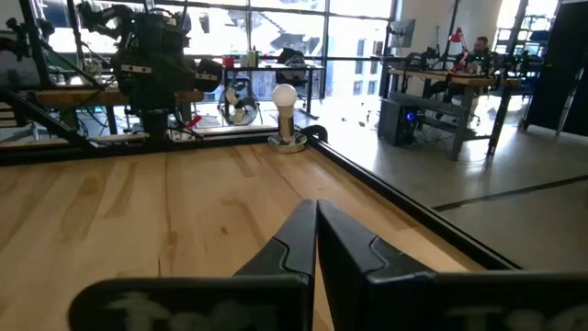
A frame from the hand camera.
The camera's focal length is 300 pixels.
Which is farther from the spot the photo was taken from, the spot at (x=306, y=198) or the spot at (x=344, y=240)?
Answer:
The spot at (x=306, y=198).
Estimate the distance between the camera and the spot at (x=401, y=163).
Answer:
Approx. 3.00 metres.
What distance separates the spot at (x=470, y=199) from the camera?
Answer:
Approx. 2.31 metres.
